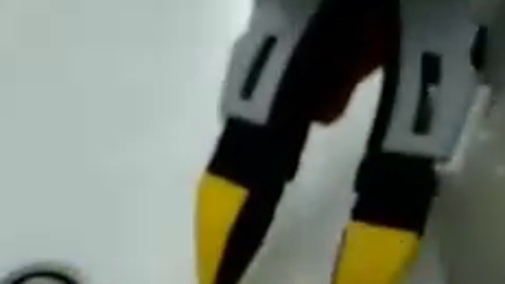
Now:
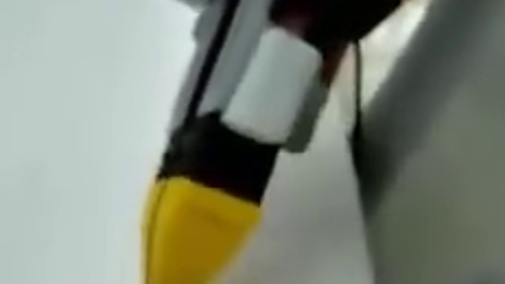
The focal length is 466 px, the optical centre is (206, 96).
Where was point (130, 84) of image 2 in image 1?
[183, 73]
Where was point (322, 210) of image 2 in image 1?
hidden
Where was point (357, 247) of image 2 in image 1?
hidden
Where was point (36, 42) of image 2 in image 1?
[88, 33]
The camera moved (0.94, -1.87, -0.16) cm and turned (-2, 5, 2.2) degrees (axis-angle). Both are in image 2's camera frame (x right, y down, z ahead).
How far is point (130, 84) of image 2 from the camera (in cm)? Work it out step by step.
Match in image 1: (183, 73)
Lens distortion: small
Corrected for the turn = (183, 73) rotated by (2, -5, -2.2) degrees = (141, 58)
Parallax in y = 58 - 84 = -26 px
Pixels from centre = 58 - 96 = -38 px
Depth = (focal length * move down - pixels from centre * move ahead) / parallax = (466 * (-1.87) - (-38) * (-0.16)) / (-26) = (-871.42 - 6.08) / (-26) = -877.5 / (-26) = 33.8 cm
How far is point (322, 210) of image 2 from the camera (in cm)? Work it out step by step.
Match in image 1: hidden, so can't triangulate
Depth by eye ~ 23.0 cm
